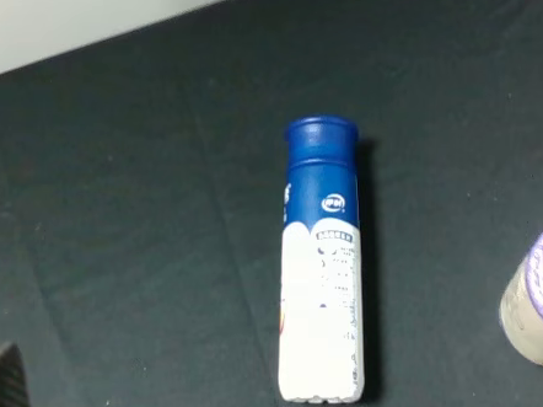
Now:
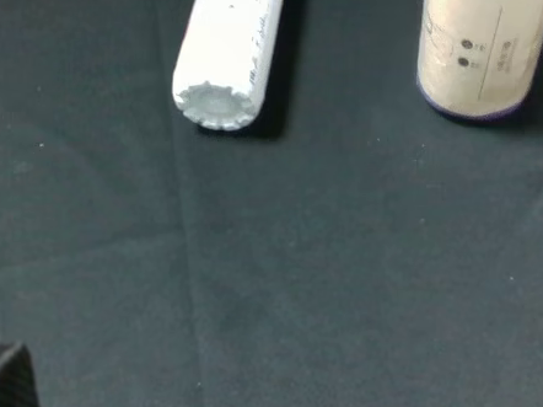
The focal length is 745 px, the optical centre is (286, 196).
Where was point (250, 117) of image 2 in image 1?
[354, 398]
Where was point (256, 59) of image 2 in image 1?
[354, 355]
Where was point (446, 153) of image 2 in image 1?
[540, 405]
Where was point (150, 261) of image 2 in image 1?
out of view
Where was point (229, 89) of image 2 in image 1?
[336, 398]
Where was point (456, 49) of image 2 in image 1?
out of view
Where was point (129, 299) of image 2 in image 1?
out of view
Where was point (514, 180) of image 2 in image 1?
out of view
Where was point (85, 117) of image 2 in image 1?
[195, 395]
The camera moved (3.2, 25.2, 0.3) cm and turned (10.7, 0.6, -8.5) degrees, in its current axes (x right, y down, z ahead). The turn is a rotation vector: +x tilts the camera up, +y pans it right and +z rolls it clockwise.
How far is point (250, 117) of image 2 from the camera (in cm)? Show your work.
In image 1: (354, 398)
Lens distortion: small
Corrected for the turn = (354, 398) rotated by (-10.7, -0.6, 8.5) degrees = (307, 565)
Shift in y = 565 - 117 = 448 px
Pixels from centre = 565 - 196 = 369 px
Depth = (focal length * move down - pixels from centre * move ahead) / shift = (745 * 25.2 - 369 * 0.3) / 448 = (18774 - 110.7) / 448 = 18663.3 / 448 = 41.7 cm
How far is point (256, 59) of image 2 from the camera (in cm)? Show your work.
In image 1: (354, 355)
Lens distortion: small
Corrected for the turn = (354, 355) rotated by (-10.7, -0.6, 8.5) degrees = (314, 516)
Shift in y = 516 - 59 = 457 px
Pixels from centre = 516 - 196 = 320 px
Depth = (focal length * move down - pixels from centre * move ahead) / shift = (745 * 25.2 - 320 * 0.3) / 457 = (18774 - 96) / 457 = 18678 / 457 = 40.9 cm
